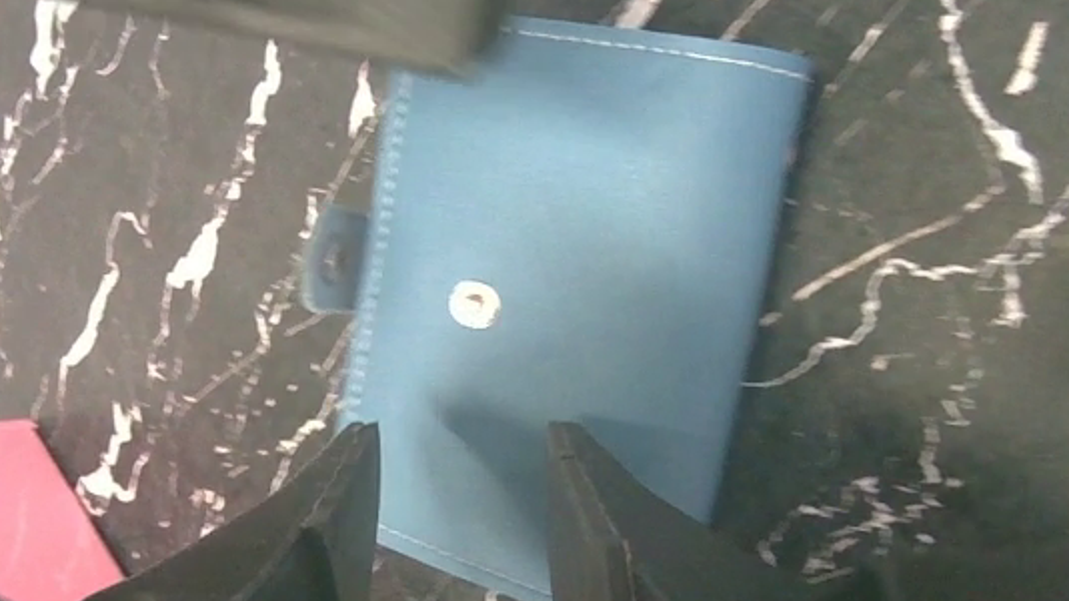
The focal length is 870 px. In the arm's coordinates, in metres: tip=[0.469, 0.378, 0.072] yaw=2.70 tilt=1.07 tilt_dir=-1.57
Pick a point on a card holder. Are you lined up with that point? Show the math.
Card holder: pixel (543, 273)
Going straight down, the gripper lands at: (507, 422)
Gap right in the image ≈ 0.010 m
Gap up in the image ≈ 0.028 m
Image right, in the arm's axes = (cos(yaw), sin(yaw)) = (cos(2.70), sin(2.70)) = (-0.904, 0.427)
Image up, in the arm's axes = (-sin(yaw), cos(yaw)) = (-0.427, -0.904)
Move = gap right × image right + gap up × image up = 0.010 × (-0.904, 0.427) + 0.028 × (-0.427, -0.904) = (-0.021, -0.021) m
New position = tip + move = (0.469, 0.378) + (-0.021, -0.021) = (0.448, 0.357) m
Distance to move = √((-0.021)² + (-0.021)²) = 0.030 m
Lined up (within 0.02 m)? 0.030 ≥ 0.02, so no
